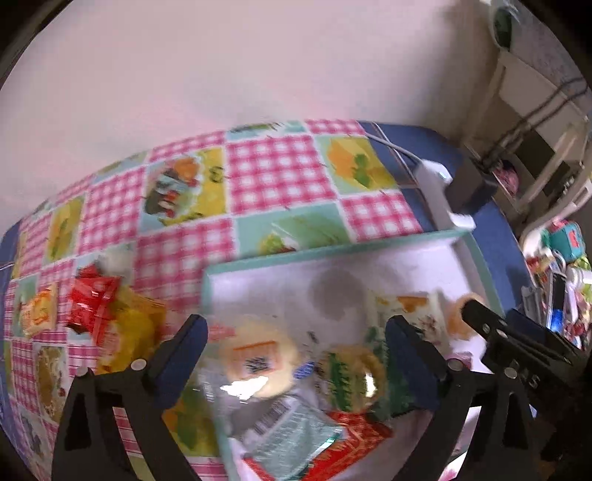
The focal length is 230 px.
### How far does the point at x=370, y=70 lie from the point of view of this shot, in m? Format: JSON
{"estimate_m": 0.261}

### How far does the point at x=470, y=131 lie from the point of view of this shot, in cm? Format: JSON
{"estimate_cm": 34.8}

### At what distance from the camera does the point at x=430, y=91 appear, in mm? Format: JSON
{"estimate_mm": 296}

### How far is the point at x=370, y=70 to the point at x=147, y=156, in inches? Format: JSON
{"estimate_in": 14.9}

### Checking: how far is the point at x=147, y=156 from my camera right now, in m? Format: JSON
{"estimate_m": 0.274}

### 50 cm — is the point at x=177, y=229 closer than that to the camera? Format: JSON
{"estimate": true}

